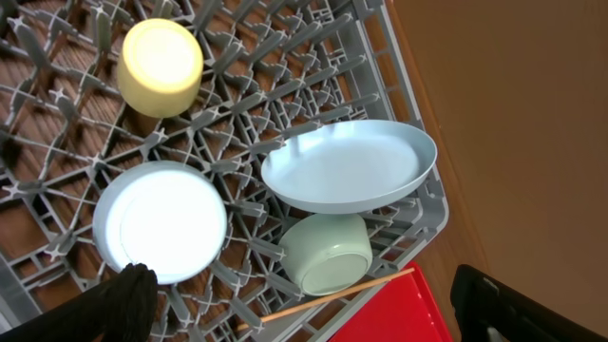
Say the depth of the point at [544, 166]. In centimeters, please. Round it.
That's 51cm.
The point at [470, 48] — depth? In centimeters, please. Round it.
It's roughly 51cm from the lens.
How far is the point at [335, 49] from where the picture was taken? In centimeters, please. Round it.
48cm.
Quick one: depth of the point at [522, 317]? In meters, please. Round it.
Somewhere near 0.07m.
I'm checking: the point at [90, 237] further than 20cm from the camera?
yes
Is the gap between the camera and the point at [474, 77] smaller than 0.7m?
yes
